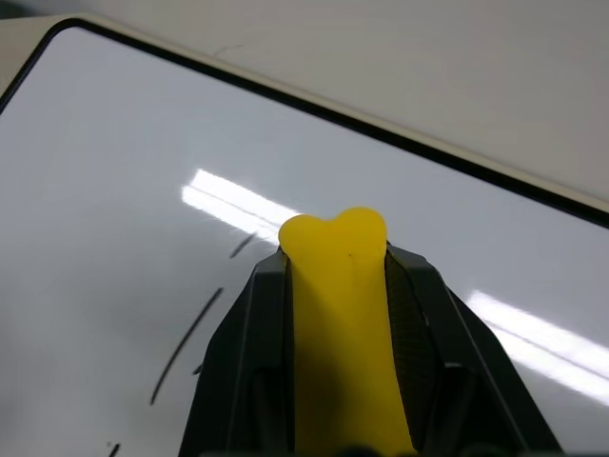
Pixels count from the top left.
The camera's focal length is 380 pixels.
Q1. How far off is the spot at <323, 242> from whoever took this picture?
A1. That's 9.6 cm.

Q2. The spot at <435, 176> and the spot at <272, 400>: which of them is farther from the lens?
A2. The spot at <435, 176> lies farther out.

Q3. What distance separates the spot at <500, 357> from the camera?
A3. Depth: 6.4 cm.

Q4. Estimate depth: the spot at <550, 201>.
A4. The depth is 12.2 cm.

